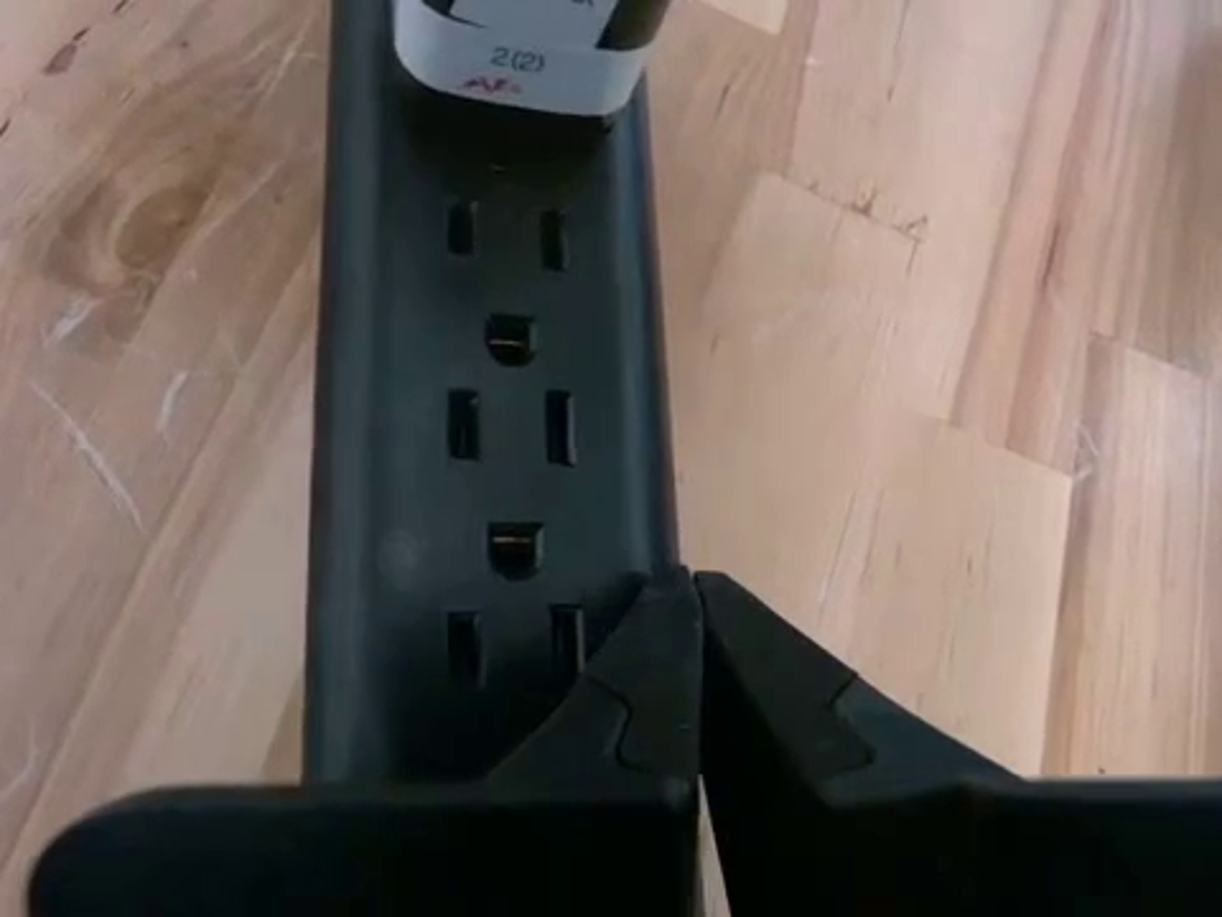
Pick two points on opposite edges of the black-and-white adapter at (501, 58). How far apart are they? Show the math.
Real span ~ 3.6 cm
Edge pixels: (398, 58), (645, 58)
Apparent span = 645 - 398 = 247 px
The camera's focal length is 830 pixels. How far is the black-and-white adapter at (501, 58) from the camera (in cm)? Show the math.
Depth = focal length * real span / apparent span = 830 * 3.6 / 247 = 12.1 cm
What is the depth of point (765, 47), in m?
0.18
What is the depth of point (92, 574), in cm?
12.1
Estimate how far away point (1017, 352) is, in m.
0.18
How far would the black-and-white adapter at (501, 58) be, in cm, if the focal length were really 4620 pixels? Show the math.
Depth = focal length * real span / apparent span = 4620 * 3.6 / 247 = 67.3 cm
